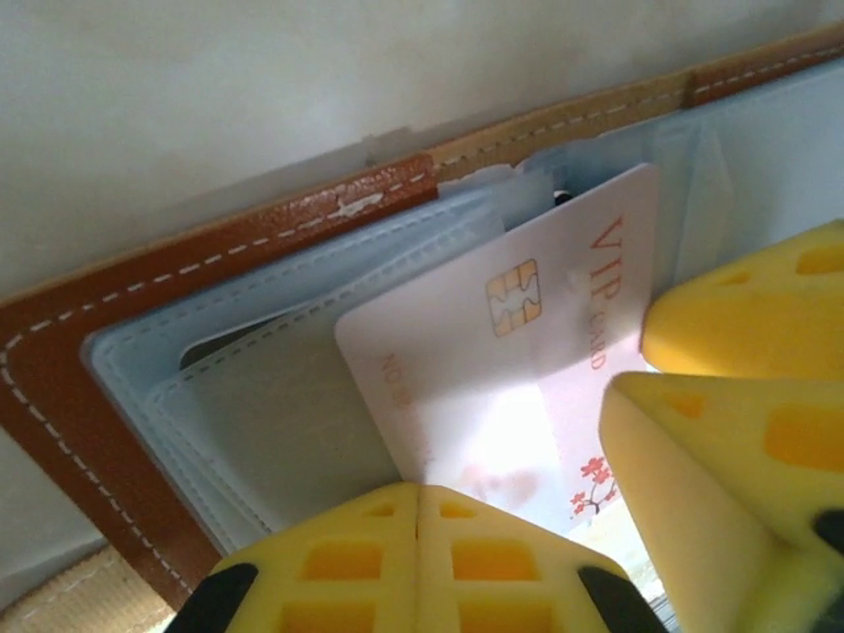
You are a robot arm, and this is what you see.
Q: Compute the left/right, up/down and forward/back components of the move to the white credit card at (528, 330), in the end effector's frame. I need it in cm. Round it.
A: right: 2 centimetres; up: 3 centimetres; forward: 1 centimetre
